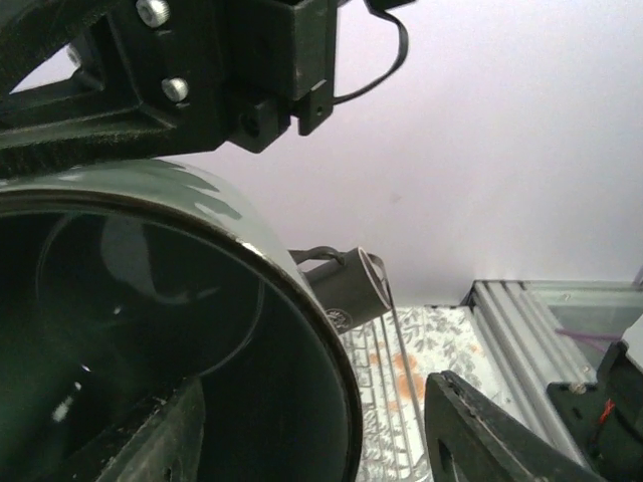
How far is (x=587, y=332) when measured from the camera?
638mm

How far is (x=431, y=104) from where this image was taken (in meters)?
0.575

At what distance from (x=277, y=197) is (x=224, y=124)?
0.493 metres

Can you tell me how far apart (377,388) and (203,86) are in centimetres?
47.1

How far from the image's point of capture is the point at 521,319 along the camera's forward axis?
2.122ft

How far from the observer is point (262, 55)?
0.123 meters

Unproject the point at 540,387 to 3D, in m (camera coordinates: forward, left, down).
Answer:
(0.543, -0.268, 0.180)

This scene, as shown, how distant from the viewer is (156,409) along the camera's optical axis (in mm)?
72

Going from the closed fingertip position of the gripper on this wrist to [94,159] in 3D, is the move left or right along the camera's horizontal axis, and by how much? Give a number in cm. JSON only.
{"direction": "left", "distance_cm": 5.9}

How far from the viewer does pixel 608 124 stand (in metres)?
0.603

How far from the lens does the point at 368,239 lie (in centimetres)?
67.4

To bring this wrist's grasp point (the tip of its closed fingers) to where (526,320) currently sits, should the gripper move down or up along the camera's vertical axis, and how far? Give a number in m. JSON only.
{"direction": "down", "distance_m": 0.083}

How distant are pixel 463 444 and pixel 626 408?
437 millimetres

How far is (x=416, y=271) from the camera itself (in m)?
0.710

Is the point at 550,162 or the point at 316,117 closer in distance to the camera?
the point at 316,117

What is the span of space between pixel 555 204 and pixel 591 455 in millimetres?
350

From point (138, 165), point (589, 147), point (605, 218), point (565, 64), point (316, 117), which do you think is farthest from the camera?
point (605, 218)

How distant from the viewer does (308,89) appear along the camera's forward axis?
0.128 metres

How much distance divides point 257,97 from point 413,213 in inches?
21.68

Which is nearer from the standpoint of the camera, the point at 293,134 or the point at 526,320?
the point at 293,134

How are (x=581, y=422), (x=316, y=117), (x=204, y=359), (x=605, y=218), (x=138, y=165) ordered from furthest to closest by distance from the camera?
(x=605, y=218), (x=581, y=422), (x=204, y=359), (x=316, y=117), (x=138, y=165)

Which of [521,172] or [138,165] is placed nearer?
[138,165]

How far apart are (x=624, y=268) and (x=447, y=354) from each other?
0.379 meters

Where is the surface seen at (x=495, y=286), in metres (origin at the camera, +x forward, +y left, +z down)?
(0.715, -0.282, 0.074)

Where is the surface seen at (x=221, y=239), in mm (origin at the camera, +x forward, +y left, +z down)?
(74, 17, 0)

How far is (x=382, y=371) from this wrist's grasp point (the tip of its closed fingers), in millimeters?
480

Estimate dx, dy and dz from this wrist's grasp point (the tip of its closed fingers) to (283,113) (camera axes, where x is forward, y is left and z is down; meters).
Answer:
(0.038, 0.010, -0.073)
